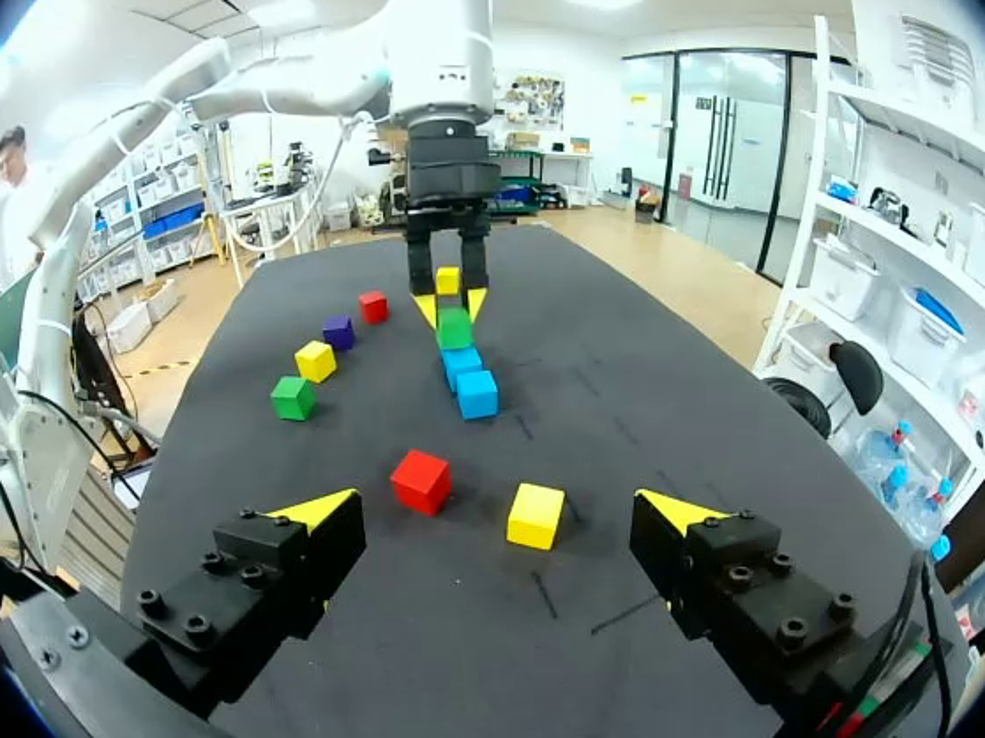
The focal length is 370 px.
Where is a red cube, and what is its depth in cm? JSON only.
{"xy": [422, 482], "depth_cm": 23.3}
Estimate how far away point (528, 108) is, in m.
3.828
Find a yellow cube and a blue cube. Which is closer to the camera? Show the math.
Yellow cube: at (537, 509), depth ≈ 21.8 cm
Blue cube: at (477, 394), depth ≈ 31.3 cm
Compare the depths: 21.8 < 31.3
Closer to the camera: yellow cube
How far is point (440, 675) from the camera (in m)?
0.152
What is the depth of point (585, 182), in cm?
451.1
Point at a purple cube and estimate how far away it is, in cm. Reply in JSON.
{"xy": [336, 329], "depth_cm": 39.2}
